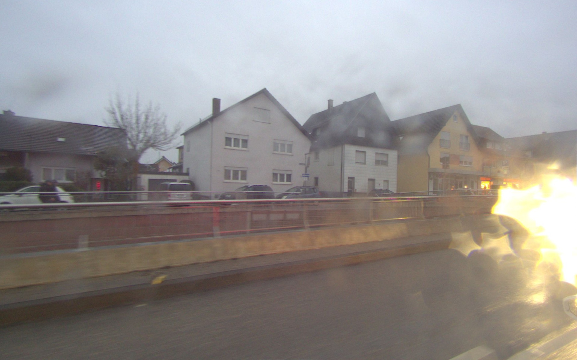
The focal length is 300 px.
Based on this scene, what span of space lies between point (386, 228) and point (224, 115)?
20.5m

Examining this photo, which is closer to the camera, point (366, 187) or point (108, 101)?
point (108, 101)

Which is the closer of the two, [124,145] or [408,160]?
[124,145]

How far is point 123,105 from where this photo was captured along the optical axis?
15121 mm

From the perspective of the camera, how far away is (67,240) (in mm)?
10846

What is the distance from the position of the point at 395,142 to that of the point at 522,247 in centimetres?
3199

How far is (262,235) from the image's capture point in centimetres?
1399

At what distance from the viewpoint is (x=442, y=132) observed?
4013 cm

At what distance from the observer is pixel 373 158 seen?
118 feet

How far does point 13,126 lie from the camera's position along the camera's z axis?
2776 cm

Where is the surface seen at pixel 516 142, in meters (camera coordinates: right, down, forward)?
(21.78, -3.73, 28.56)

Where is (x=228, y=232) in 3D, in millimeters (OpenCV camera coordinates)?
(-2973, 2299, 14118)

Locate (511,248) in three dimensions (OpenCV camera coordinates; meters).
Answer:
(5.21, 1.50, 6.99)

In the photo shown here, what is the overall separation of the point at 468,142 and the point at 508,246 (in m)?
41.3

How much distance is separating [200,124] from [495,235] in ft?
80.4

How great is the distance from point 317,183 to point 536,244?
101 feet

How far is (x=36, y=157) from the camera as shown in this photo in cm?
2648

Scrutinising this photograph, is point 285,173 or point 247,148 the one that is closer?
point 247,148

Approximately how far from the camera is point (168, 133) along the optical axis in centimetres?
1513

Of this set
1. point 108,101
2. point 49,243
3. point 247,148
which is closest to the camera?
point 49,243

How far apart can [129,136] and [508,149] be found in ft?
107

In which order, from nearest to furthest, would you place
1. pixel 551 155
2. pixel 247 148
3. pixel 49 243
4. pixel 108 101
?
pixel 49 243 → pixel 108 101 → pixel 247 148 → pixel 551 155

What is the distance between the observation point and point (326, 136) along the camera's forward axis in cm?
3600
